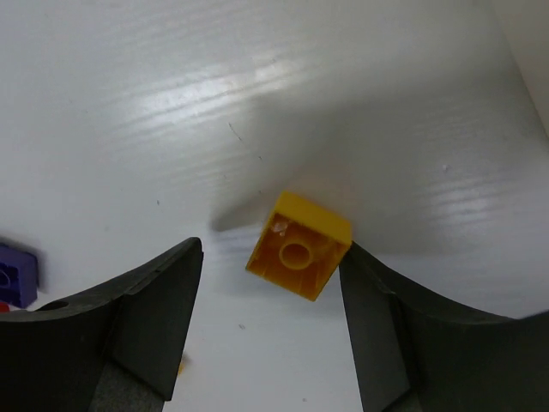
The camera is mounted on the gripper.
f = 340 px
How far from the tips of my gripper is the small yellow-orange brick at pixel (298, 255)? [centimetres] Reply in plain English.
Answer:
Close to 2.1 centimeters.
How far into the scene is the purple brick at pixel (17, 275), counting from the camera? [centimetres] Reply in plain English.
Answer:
Looks like 17.7 centimeters.
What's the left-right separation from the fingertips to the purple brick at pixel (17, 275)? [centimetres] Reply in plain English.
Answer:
Roughly 13.5 centimeters to the left for the purple brick at pixel (17, 275).
